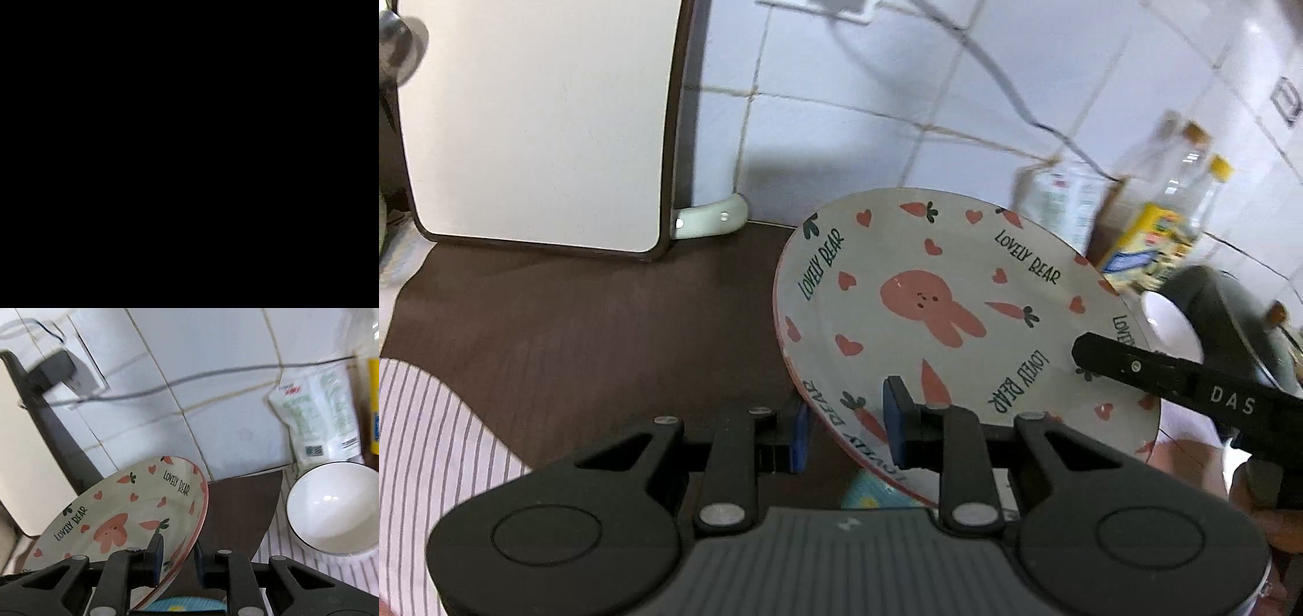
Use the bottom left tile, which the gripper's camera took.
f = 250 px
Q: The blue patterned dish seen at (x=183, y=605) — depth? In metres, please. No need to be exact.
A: About 0.21 metres.
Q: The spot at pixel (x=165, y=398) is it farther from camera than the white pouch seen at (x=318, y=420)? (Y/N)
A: Y.
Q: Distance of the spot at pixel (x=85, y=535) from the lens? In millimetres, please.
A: About 218 millimetres.
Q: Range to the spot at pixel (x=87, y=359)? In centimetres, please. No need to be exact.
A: About 30 centimetres.
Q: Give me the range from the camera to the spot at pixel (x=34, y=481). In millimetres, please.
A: About 402 millimetres.
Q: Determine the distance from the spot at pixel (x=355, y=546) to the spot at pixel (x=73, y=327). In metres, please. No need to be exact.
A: About 0.43 metres.
